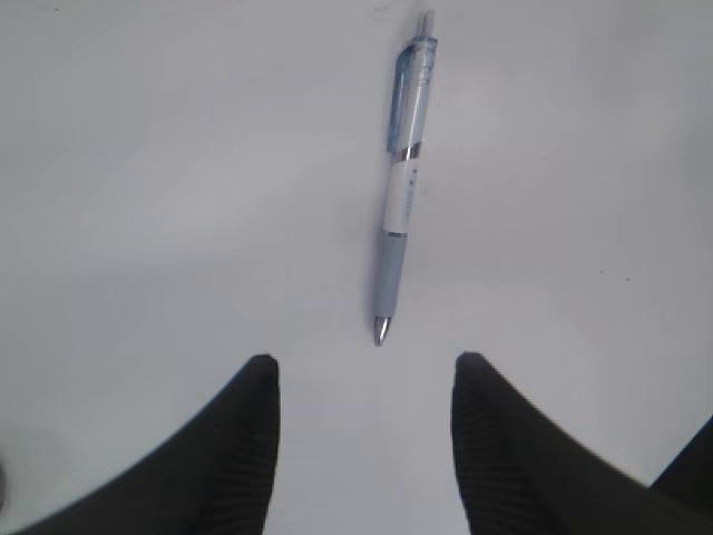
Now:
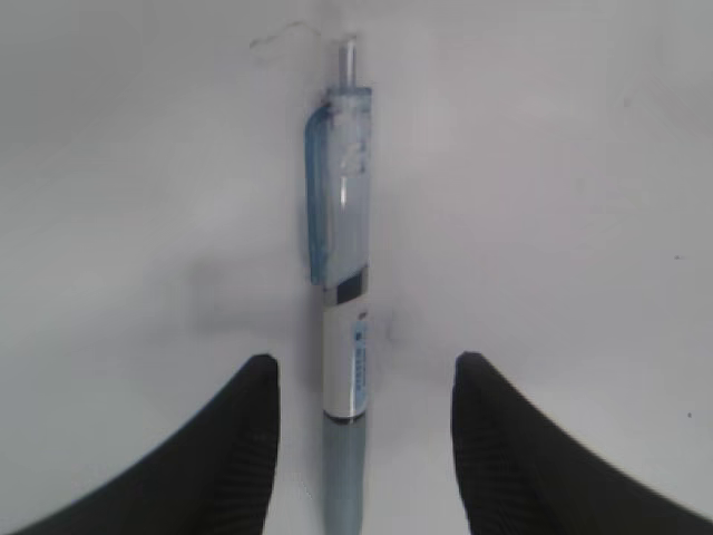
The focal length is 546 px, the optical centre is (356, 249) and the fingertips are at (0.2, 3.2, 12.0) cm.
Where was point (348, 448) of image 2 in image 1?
[394, 253]
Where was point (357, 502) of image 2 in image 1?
[394, 289]
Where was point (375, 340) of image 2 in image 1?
[419, 192]
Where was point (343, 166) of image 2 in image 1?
[417, 79]
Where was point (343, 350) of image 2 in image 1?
[400, 190]
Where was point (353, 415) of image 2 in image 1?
[400, 232]
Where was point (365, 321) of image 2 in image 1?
[415, 175]
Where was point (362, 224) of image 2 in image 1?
[422, 116]
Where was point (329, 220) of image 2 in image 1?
[404, 110]
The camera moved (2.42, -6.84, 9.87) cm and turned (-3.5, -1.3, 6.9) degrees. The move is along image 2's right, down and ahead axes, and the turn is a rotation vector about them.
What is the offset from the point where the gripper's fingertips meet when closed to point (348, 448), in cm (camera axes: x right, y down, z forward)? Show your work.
In image 1: (394, 253)
Lens distortion: small
With the camera's turn undone = (394, 253) rotated by (3.5, 1.3, -6.9) degrees = (405, 214)
Disparity in y = 214 - 448 = -234 px
Pixels from centre = 214 - 249 = -35 px
Depth = (focal length × move down - pixels from centre × move ahead) / disparity = (546 × (-6.84) - (-35) × 9.87) / (-234) = (-3734.64 - (-345.45)) / (-234) = -3389.19 / (-234) = 14.5 cm
Right of the camera = (x - centre x) × depth / focal length = (348 - 356) × 14.5 / 546 = -0.2 cm
Down from the camera = (y - centre y) × depth / focal length = (448 - 249) × 14.5 / 546 = 5.3 cm
Offset = (right, down, depth) - fingertips = (-0.2, 5.3, 14.5) - (0.2, 3.2, 12.0) = (-0.4, 2.1, 2.5) cm
Between the fingers? no
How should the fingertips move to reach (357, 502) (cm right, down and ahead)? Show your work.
In image 1: (394, 289)
Lens distortion: small
With the camera's turn undone = (394, 289) rotated by (3.5, 1.3, -6.9) degrees = (409, 250)
Disparity in y = 250 - 502 = -252 px
Pixels from centre = 250 - 249 = 1 px
Depth = (focal length × move down - pixels from centre × move ahead) / disparity = (546 × (-6.84) - 1 × 9.87) / (-252) = (-3734.64 - 9.87) / (-252) = -3744.51 / (-252) = 14.9 cm
Right of the camera = (x - centre x) × depth / focal length = (357 - 356) × 14.9 / 546 = 0.0 cm
Down from the camera = (y - centre y) × depth / focal length = (502 - 249) × 14.9 / 546 = 6.9 cm
Offset = (right, down, depth) - fingertips = (0.0, 6.9, 14.9) - (0.2, 3.2, 12.0) = (-0.2, 3.7, 2.9) cm
Between the fingers? no
